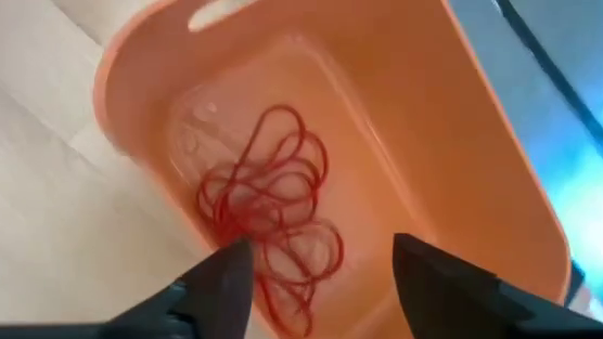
- How much approach distance remains between the fingertips and the orange basket located at x=460, y=185? Use cm. Digits only.
= 9.2
